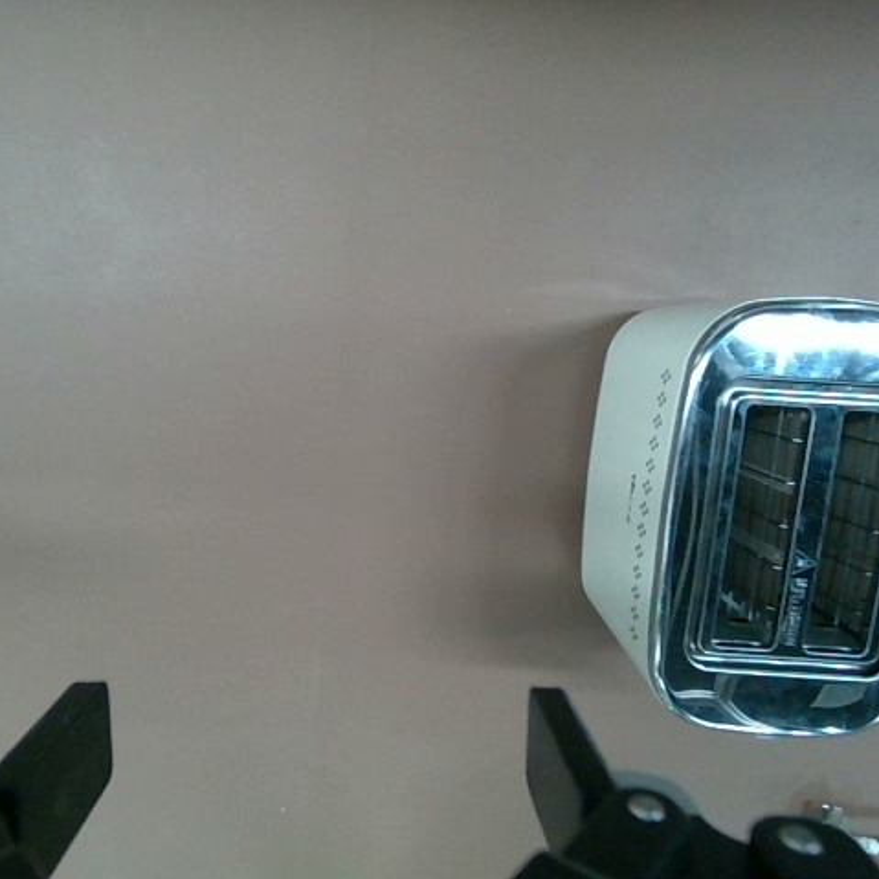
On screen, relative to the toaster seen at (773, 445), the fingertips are lower.
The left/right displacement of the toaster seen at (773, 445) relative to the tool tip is 24.6 cm to the right.
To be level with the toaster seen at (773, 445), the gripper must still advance 24.8 cm.
